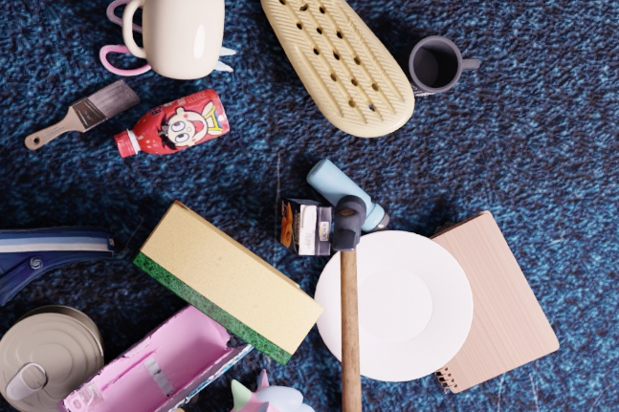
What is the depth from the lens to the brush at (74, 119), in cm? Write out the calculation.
Edges: (26, 146), (131, 89)
Real size across the view ≈ 15.0 cm
Size in pixels = √((131 - 26)² + (146 - 89)²) = 119 px
Focal length ≈ 880 px
Depth = focal length × real size / size in pixels = 880 × 15.0 / 119 = 110.9 cm
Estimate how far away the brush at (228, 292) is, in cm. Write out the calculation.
Edges: (152, 231), (305, 336)
Real size across the view ≈ 21.6 cm
Size in pixels = √((305 - 152)² + (336 - 231)²) = 186 px
Depth = focal length × real size / size in pixels = 880 × 21.6 / 186 = 102.2 cm
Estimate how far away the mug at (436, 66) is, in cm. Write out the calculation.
Edges: (402, 60), (480, 61)
Real size across the view ≈ 10.1 cm
Size in pixels = √((480 - 402)² + (61 - 60)²) = 78 px
Depth = focal length × real size / size in pixels = 880 × 10.1 / 78 = 113.9 cm
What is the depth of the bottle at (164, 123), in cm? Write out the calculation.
Edges: (117, 147), (223, 109)
Real size across the view ≈ 14.0 cm
Size in pixels = √((223 - 117)² + (147 - 109)²) = 113 px
Depth = focal length × real size / size in pixels = 880 × 14.0 / 113 = 109.0 cm
